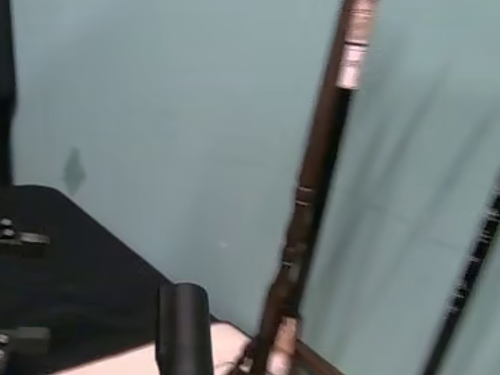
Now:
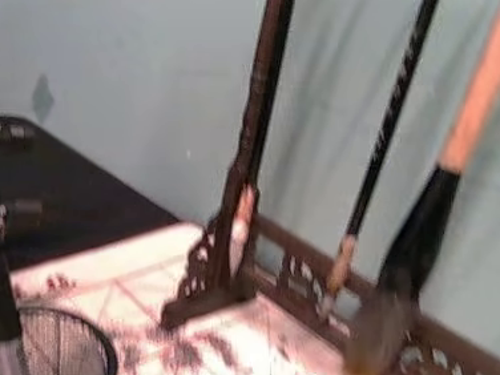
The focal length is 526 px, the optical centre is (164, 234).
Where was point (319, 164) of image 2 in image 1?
[373, 275]
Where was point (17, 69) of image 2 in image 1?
[50, 140]
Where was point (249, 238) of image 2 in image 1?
[290, 372]
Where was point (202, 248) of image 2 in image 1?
out of view
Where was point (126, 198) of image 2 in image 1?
[154, 289]
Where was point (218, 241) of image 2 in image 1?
[253, 370]
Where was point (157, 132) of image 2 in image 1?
[190, 219]
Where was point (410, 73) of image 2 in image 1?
out of view
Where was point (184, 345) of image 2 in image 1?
out of view
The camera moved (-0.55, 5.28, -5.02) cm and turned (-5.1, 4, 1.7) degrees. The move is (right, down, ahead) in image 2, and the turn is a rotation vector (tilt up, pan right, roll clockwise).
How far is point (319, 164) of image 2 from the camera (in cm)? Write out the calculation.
Same point in image 1: (373, 275)
Lens distortion: small
With the camera's turn undone = (373, 275) rotated by (5.1, -4, -1.7) degrees = (332, 222)
Shift in y = 222 − 164 = 58 px
Pixels from centre = 222 − 234 = -12 px
Depth = (focal length × move down − pixels from centre × move ahead) ÷ shift = (526 × 5.28 − (-12) × (-5.02)) ÷ 58 = (2777.28 − 60.24) ÷ 58 = 2717.04 ÷ 58 = 46.8 cm
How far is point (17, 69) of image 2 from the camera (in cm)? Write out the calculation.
Same point in image 1: (50, 140)
Lens distortion: small
With the camera's turn undone = (50, 140) rotated by (5.1, -4, -1.7) degrees = (5, 93)
Shift in y = 93 − 69 = 24 px
Pixels from centre = 93 − 234 = -141 px
Depth = (focal length × move down − pixels from centre × move ahead) ÷ shift = (526 × 5.28 − (-141) × (-5.02)) ÷ 24 = (2777.28 − 707.82) ÷ 24 = 2069.46 ÷ 24 = 86.2 cm
